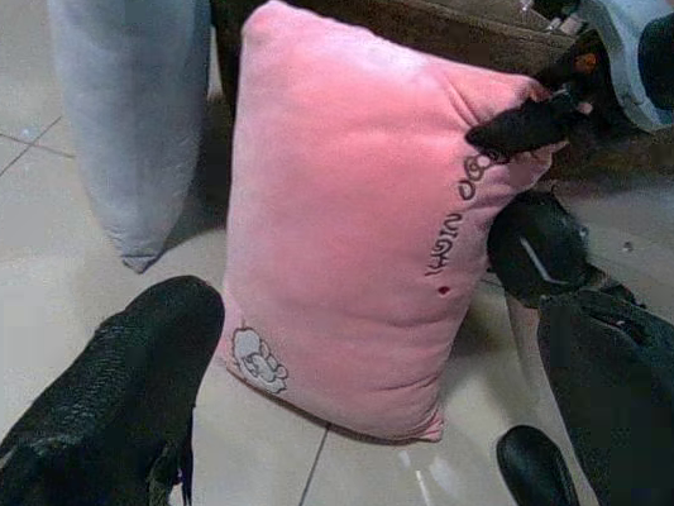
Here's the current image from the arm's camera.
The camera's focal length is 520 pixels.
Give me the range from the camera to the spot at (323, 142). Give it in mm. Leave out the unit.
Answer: 378
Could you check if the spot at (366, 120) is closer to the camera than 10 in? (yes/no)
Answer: No
